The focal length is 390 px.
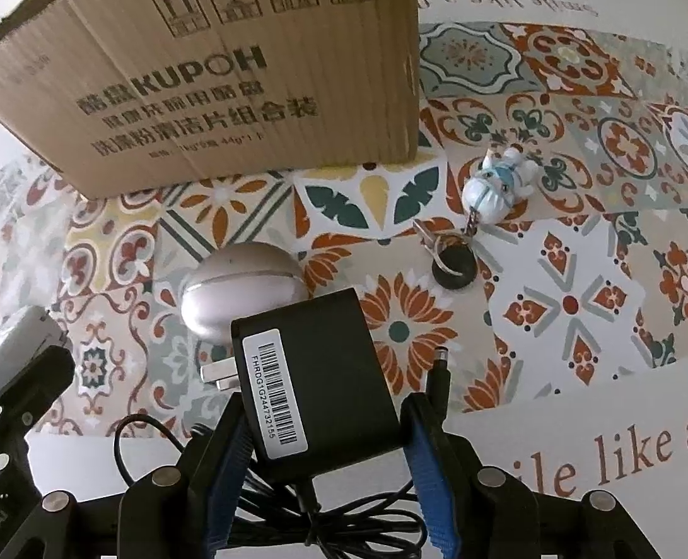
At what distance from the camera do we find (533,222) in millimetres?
194

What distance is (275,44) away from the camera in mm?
134

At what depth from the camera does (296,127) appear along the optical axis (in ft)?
0.606

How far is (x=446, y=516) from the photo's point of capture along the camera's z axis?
0.065m

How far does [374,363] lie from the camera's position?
103 mm

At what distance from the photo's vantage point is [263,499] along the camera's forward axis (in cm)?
9.9

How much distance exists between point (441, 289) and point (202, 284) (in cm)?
11.6

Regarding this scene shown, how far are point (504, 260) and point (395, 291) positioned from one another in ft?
0.196

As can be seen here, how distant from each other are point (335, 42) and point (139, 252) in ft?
0.569

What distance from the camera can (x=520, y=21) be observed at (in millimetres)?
265

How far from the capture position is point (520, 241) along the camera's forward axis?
0.191 meters

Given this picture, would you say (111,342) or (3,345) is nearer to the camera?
(3,345)

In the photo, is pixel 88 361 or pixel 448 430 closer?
pixel 448 430

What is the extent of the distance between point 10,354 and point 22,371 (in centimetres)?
1.1

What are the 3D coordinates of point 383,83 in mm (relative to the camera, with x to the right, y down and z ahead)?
(18, -87, 157)

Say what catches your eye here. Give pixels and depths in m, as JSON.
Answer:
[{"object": "white figurine keychain", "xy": [496, 187], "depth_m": 0.176}, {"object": "black power adapter", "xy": [316, 382], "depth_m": 0.102}, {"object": "box", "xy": [228, 67], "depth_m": 0.144}, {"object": "silver egg-shaped case", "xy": [247, 281], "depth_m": 0.172}]

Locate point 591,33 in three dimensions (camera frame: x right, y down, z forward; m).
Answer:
(0.233, -0.235, 0.255)

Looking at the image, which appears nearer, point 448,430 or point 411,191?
point 448,430
